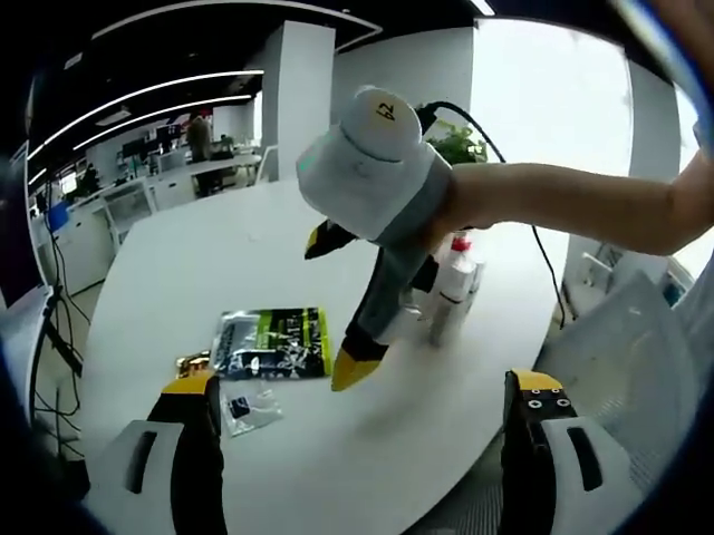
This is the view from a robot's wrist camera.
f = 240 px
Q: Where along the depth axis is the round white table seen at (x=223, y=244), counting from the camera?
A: 49.9 cm
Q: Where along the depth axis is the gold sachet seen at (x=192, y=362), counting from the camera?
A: 23.1 cm
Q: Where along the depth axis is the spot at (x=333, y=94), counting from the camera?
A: 303.7 cm
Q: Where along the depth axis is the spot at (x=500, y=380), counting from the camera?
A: 24.0 cm
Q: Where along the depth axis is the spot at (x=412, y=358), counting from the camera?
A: 27.8 cm
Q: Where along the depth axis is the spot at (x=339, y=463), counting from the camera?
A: 16.4 cm
